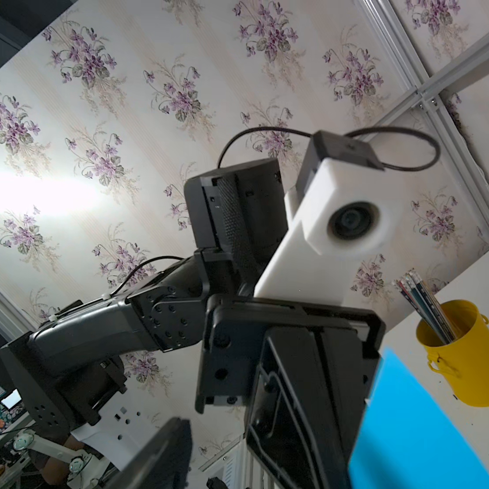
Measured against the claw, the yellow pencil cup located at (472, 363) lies right.
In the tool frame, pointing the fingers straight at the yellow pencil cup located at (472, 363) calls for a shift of 10.0 in right and 8.2 in down.
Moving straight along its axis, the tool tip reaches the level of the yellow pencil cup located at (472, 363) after 9.7 in.
